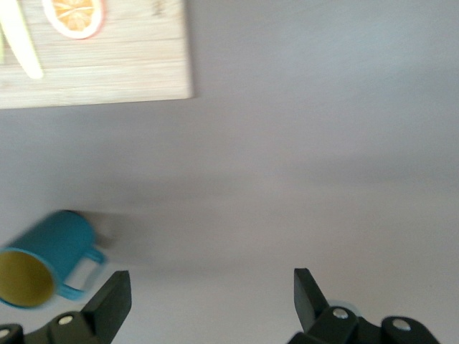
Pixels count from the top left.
how far left-right is the cup located at column 48, row 258 relative to the hand
Report lengths in inches. Roughly is fine. Tell me briefly.
Should be 7 inches to the left.

How far off are the gripper fingertips from the bamboo cutting board located at column 134, row 61? Report lengths in inches. Roughly is fine. Tell me briefly.
It measures 10 inches.

Distance the end effector must still advance to draw level with the cup located at column 48, row 258? Report lengths in inches. Roughly is fine. Tell me briefly.
Around 5 inches to go.

